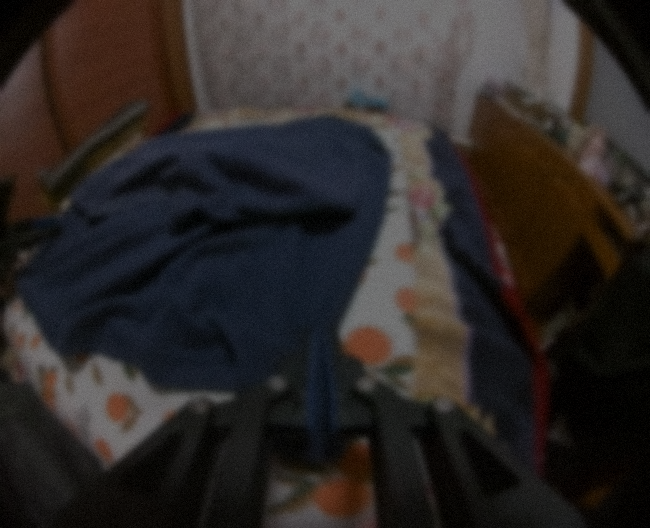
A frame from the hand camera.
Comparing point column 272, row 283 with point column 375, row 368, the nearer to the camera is point column 375, row 368.
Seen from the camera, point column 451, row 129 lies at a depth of 164.2cm.
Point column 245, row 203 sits 19.3cm from the camera.
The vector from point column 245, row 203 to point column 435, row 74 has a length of 206.9cm.
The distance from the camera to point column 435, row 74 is 133.2cm.
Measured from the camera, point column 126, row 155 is 27.8cm away.
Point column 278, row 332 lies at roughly 13.7cm from the camera.
